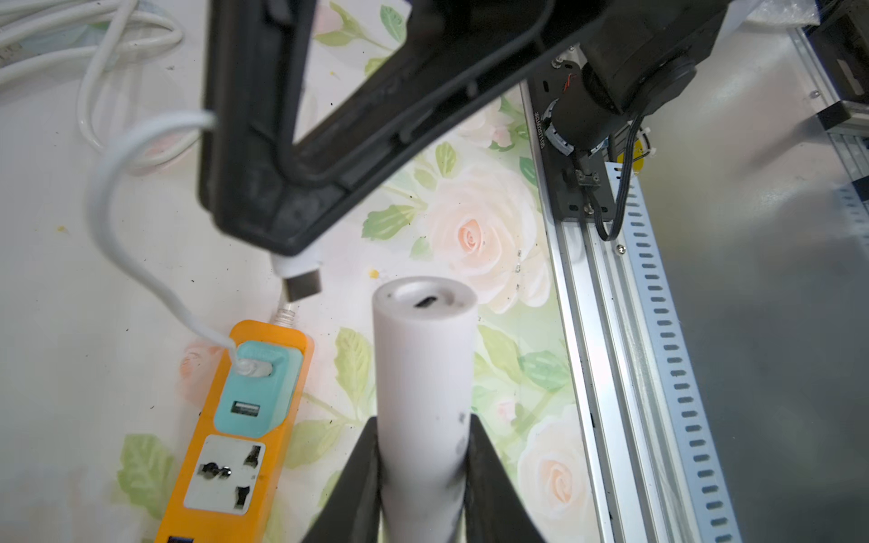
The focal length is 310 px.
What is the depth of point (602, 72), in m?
0.248
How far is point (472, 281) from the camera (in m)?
0.274
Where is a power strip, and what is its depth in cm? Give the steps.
Position in the image: (218, 510)
Endpoints: (196, 426), (283, 457)
Apparent size = sqrt((283 - 196)^2 + (457 - 426)^2) = 92 px
Physical size: about 5.3 cm
Distance = focal length * physical size / apparent size = 310 * 5.3 / 92 = 17.9 cm
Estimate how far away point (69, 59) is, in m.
0.253
